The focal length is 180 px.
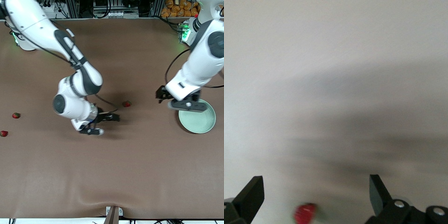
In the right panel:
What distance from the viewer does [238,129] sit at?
0.31m

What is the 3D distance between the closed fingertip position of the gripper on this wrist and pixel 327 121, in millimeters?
72

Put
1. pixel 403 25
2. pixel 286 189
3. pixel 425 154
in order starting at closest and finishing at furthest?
pixel 403 25 → pixel 425 154 → pixel 286 189

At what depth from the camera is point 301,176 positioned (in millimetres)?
263

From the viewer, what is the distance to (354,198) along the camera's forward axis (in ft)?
0.74

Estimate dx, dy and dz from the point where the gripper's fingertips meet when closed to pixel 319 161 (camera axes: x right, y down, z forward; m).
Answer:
(-0.004, 0.005, 0.075)

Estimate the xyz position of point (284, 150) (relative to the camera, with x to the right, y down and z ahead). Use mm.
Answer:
(-77, 58, 266)

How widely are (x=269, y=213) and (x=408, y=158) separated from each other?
0.956 feet

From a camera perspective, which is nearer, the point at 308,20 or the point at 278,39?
the point at 308,20

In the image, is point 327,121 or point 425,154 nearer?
point 425,154

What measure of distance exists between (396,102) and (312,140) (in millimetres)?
117

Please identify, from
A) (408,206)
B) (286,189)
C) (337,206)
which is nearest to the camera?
(408,206)

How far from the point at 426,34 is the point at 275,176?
28.4 centimetres

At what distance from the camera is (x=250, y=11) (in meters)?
0.22

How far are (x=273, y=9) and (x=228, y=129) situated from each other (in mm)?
232

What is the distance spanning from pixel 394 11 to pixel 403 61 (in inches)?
1.66

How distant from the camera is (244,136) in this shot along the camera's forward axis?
30.6 centimetres

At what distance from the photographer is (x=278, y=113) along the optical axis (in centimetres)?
25.1

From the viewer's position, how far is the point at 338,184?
0.23 m

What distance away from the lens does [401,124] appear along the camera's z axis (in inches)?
6.87

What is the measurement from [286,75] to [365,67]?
10.2cm

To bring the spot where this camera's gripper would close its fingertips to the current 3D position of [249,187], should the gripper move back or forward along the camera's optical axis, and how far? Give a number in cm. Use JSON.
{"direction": "back", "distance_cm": 3.8}

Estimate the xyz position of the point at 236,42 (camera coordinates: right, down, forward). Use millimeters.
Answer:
(-142, -100, 251)

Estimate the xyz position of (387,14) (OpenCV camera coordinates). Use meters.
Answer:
(0.044, -0.083, 0.154)

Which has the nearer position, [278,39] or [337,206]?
[278,39]

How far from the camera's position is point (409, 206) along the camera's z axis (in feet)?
0.34

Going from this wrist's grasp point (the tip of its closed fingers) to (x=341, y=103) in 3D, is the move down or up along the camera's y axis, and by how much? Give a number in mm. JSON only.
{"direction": "up", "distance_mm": 70}
